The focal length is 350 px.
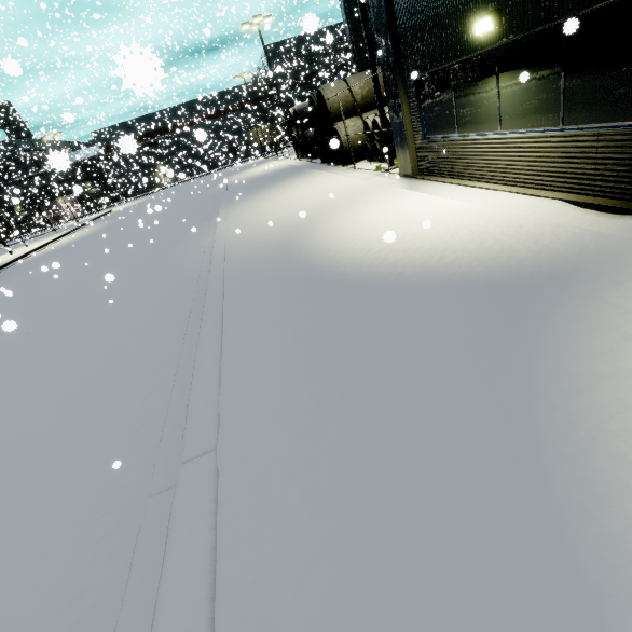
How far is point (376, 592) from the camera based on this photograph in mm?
1843

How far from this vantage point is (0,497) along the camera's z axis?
3849mm

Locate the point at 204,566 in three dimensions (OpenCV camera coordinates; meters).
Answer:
(-0.69, 1.57, 2.21)

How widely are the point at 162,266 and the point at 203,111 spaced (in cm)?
6012

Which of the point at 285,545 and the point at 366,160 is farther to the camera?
the point at 366,160

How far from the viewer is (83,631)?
241 cm

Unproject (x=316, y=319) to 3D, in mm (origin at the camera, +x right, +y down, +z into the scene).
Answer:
(12, 48, 4507)

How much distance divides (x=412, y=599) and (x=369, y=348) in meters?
2.16

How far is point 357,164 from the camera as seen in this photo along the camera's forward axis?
1658 cm

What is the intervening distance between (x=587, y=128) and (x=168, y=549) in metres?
7.40

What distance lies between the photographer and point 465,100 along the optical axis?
757 cm

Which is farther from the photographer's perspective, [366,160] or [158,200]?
[158,200]

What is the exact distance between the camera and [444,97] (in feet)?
26.9

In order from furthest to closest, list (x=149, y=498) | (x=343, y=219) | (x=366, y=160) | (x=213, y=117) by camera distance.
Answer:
(x=213, y=117), (x=366, y=160), (x=343, y=219), (x=149, y=498)

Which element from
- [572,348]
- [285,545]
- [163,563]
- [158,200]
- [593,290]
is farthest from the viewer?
[158,200]

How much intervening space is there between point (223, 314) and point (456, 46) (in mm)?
7282

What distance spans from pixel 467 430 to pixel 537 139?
19.9ft

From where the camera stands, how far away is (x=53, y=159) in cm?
324

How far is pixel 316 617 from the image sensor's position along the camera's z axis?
72.4 inches

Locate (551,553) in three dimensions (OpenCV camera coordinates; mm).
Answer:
(1195, 1203, 1736)

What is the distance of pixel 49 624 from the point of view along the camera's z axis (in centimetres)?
251

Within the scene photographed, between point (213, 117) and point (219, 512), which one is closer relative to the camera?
point (219, 512)

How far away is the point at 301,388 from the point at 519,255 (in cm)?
326
